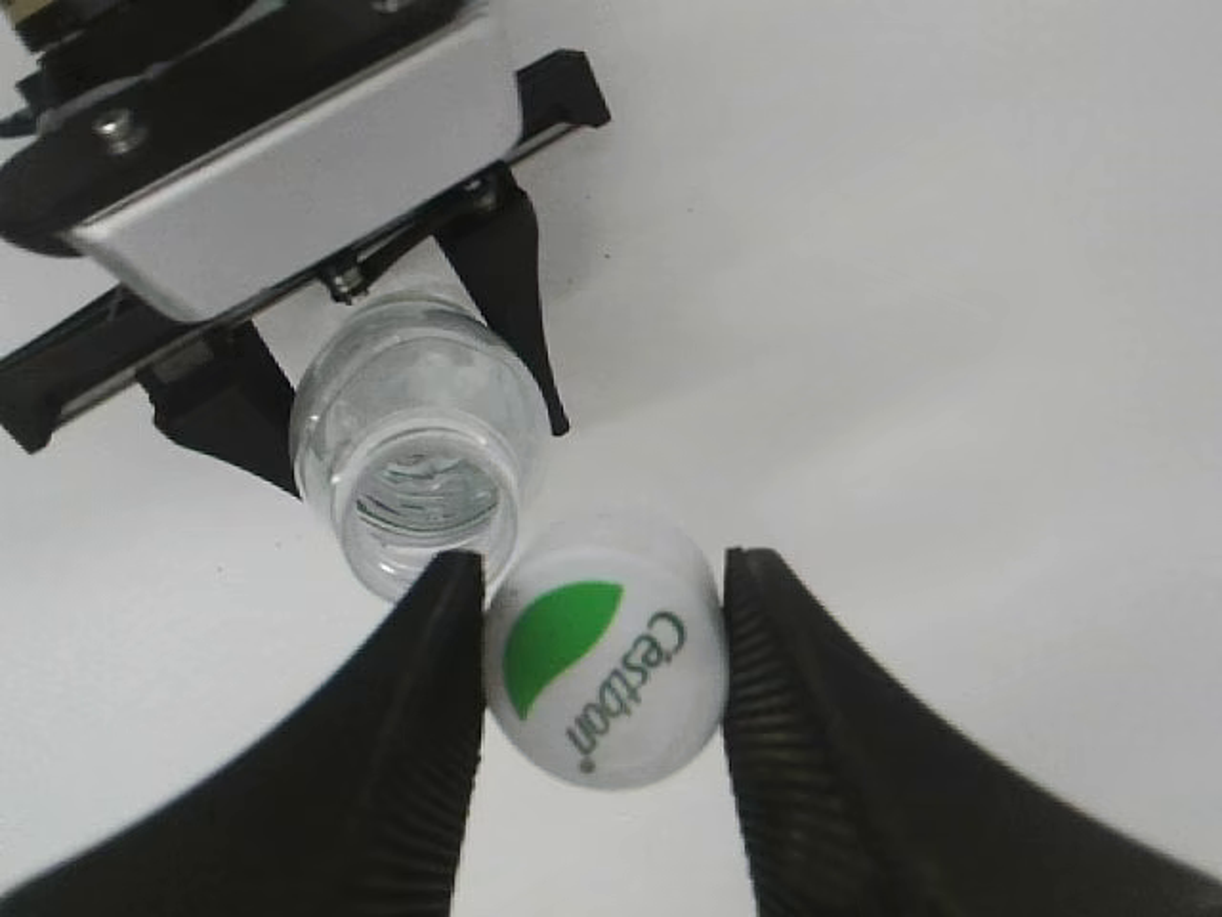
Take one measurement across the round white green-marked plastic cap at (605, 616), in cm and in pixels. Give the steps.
True span ~ 3.4 cm
Edges: (605, 516), (605, 789)
Span in pixels = 789 - 516 = 273 px
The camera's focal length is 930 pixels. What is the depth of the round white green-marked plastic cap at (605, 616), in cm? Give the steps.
Depth = focal length * true span / span in pixels = 930 * 3.4 / 273 = 11.6 cm
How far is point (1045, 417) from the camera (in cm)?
38.3
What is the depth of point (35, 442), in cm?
22.6
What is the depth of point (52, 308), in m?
0.314
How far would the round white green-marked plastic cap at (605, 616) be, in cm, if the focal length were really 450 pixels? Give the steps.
Depth = focal length * true span / span in pixels = 450 * 3.4 / 273 = 5.6 cm
